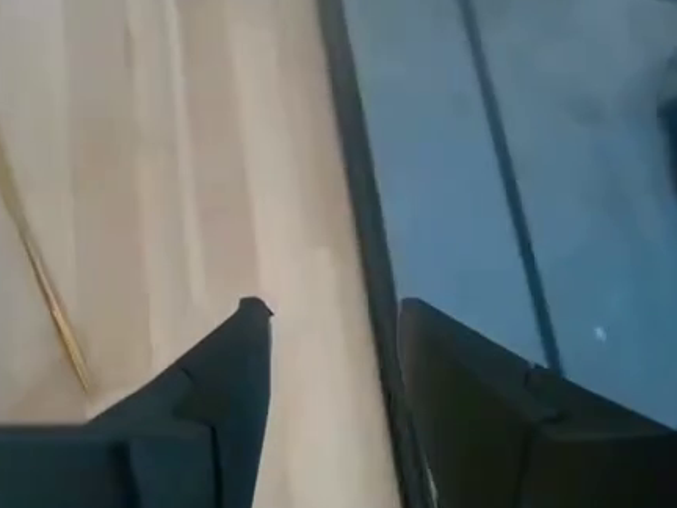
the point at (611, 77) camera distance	2.48 meters
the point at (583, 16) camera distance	2.48 meters
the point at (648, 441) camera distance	0.05 meters
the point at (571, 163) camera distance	2.16 meters
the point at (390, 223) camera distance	1.61 meters
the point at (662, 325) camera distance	2.20 meters
